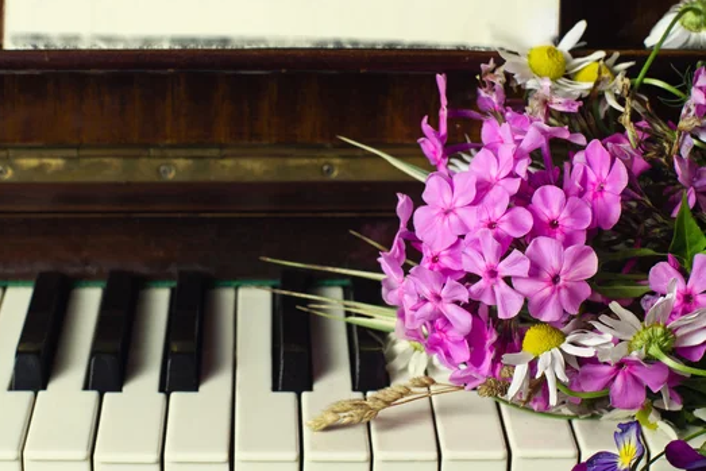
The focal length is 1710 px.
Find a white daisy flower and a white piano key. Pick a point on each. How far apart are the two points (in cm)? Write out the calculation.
White daisy flower: at (548, 356), depth: about 54.1 cm
White piano key: at (594, 436), depth: about 60.2 cm
Offset in the image plane: about 4.1 cm
Depth offset = 60.2 - 54.1 = 6.1 cm
Total distance = sqrt(offset in the image plane^2 + depth offset^2) = sqrt(4.1^2 + 6.1^2) = 7.3 cm
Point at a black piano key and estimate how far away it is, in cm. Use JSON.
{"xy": [185, 334], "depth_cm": 63.0}
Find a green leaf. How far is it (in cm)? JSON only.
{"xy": [393, 161], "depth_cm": 58.5}
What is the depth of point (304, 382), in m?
0.620
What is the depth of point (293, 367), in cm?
62.0
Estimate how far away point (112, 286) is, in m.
0.664
